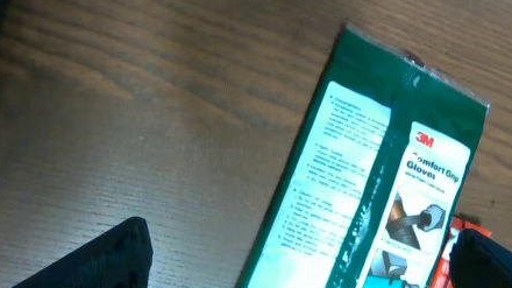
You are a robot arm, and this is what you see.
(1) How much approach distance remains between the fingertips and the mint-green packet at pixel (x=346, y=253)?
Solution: 5 inches
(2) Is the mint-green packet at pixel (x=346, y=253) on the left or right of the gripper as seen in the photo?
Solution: right
